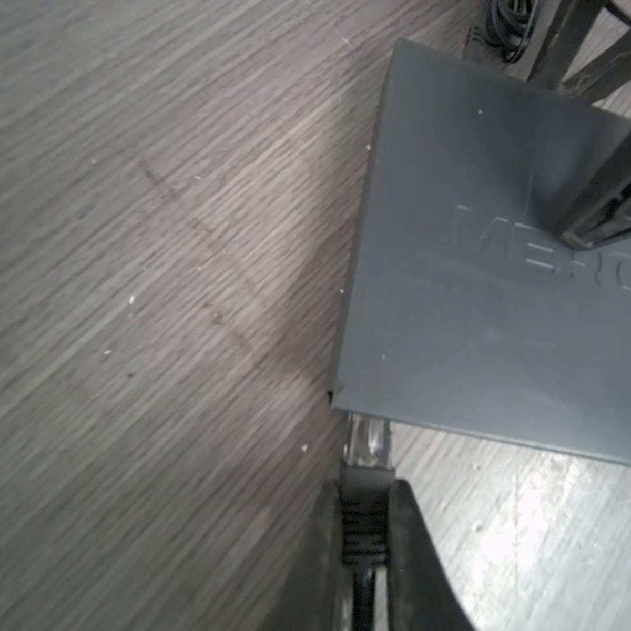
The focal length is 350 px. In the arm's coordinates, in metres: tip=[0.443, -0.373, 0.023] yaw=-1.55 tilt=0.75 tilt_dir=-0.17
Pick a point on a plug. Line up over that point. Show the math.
Plug: at (364, 513)
Going straight down, the gripper lands at: (358, 505)
Error right in the picture ≈ 0.000 m
Error up in the picture ≈ 0.000 m
Picture right, in the arm's axes = (cos(yaw), sin(yaw)) = (cos(-1.55), sin(-1.55)) = (0.021, -1.000)
Picture up, in the arm's axes = (-sin(yaw), cos(yaw)) = (1.000, 0.021)
Move = error right × picture right + error up × picture up = 0.000 × (0.021, -1.000) + 0.000 × (1.000, 0.021) = (0.000, 0.000) m
New position = tip + move = (0.443, -0.373) + (0.000, 0.000) = (0.443, -0.373) m
Length of the move = √(0.000² + 0.000²) = 0.000 m
Lined up already (within 0.02 m)? 0.000 < 0.02, so yes
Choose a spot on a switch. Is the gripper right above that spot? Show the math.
Switch: at (582, 355)
Going straight down, the gripper lands at: (358, 505)
Error right in the picture ≈ 0.063 m
Error up in the picture ≈ 0.036 m
Picture right, in the arm's axes = (cos(yaw), sin(yaw)) = (cos(-1.55), sin(-1.55)) = (0.021, -1.000)
Picture up, in the arm's axes = (-sin(yaw), cos(yaw)) = (1.000, 0.021)
Move = error right × picture right + error up × picture up = 0.063 × (0.021, -1.000) + 0.036 × (1.000, 0.021) = (0.037, -0.062) m
New position = tip + move = (0.443, -0.373) + (0.037, -0.062) = (0.480, -0.435) m
Length of the move = √(0.037² + (-0.062)²) = 0.072 m
Lined up (within 0.02 m)? 0.072 ≥ 0.02, so no
